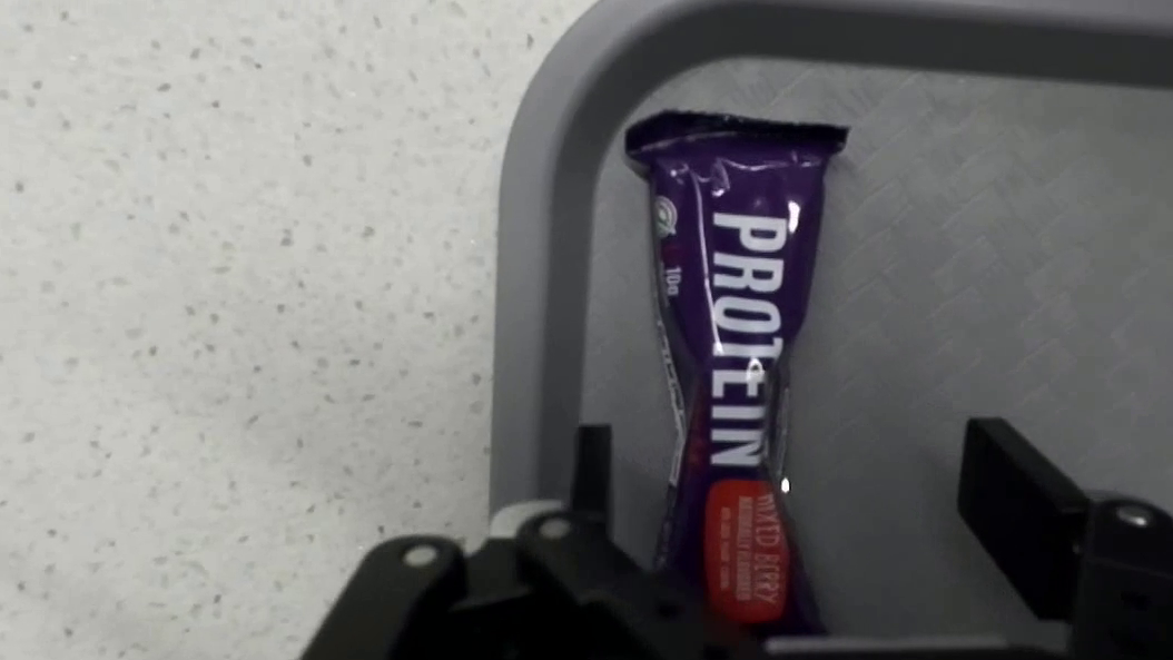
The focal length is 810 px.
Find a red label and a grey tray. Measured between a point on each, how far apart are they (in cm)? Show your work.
Red label: at (748, 553), depth ≈ 18.7 cm
Grey tray: at (1080, 275), depth ≈ 20.1 cm
Offset in the image plane ≈ 10.7 cm
Depth offset = 20.1 - 18.7 = 1.4 cm
Distance = sqrt(offset in the image plane^2 + depth offset^2) = sqrt(10.7^2 + 1.4^2) = 10.8 cm
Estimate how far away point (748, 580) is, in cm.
18.8
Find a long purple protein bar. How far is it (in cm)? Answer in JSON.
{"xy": [733, 169], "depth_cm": 17.8}
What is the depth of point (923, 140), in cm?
19.4
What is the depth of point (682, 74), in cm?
19.1
